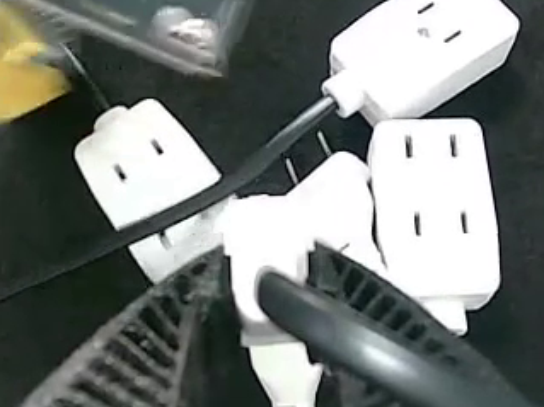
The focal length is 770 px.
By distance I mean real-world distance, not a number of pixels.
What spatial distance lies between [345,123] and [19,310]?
10.4cm

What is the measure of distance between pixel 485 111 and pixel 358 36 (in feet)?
0.142

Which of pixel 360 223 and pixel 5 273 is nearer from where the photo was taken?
pixel 360 223

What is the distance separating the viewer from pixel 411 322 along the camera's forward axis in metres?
0.110

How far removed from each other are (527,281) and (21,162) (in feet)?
0.490

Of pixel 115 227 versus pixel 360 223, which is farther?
pixel 115 227

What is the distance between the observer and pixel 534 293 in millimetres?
202

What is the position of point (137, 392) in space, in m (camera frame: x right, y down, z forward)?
(-0.017, 0.023, 0.099)

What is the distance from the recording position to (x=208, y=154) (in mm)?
228

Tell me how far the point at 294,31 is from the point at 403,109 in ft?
0.170

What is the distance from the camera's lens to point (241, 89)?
0.234 m

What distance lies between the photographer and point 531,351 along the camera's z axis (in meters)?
0.197

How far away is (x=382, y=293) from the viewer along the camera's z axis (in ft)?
0.385

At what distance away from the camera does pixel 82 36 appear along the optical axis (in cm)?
24.8

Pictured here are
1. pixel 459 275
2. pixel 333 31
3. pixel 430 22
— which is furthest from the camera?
pixel 333 31

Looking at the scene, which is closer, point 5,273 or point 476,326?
point 476,326

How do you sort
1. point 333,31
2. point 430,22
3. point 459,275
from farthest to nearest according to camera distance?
1. point 333,31
2. point 430,22
3. point 459,275

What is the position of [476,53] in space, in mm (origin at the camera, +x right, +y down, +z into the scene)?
(56, -41, 206)

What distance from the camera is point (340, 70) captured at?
216 millimetres

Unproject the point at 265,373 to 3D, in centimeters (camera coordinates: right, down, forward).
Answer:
(-0.2, 4.2, 19.6)

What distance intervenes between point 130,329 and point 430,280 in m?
0.098

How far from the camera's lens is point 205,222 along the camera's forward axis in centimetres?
20.2

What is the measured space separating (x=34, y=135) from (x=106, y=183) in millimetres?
43
